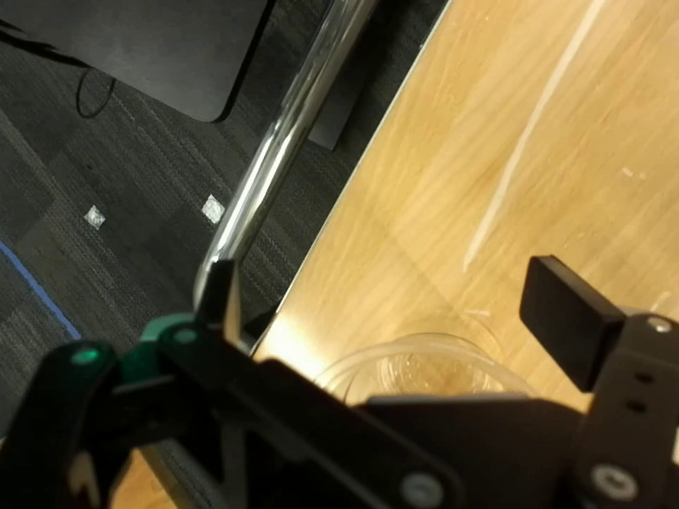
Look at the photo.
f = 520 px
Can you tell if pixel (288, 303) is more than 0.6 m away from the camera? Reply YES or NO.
NO
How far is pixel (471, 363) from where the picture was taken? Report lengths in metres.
0.272 m
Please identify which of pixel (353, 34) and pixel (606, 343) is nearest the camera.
pixel (606, 343)
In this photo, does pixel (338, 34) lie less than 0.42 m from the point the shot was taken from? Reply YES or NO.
YES
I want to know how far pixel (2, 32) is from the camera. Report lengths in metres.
0.515 m
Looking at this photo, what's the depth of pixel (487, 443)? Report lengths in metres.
0.086 m
